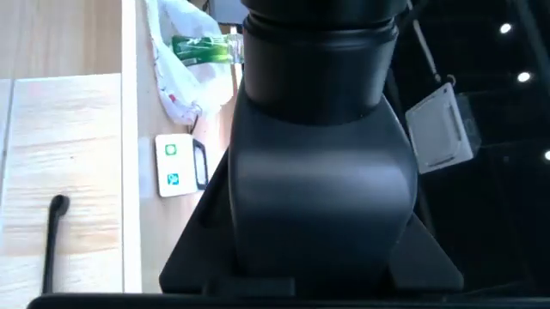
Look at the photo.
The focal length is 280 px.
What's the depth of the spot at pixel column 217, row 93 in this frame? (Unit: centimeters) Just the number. 71.0
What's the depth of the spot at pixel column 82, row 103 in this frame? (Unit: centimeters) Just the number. 35.6
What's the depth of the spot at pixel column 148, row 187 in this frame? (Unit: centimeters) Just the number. 38.2
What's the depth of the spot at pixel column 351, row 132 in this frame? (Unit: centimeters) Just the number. 6.3
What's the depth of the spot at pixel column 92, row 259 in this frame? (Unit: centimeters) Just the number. 30.4
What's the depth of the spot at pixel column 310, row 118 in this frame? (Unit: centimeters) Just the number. 6.2
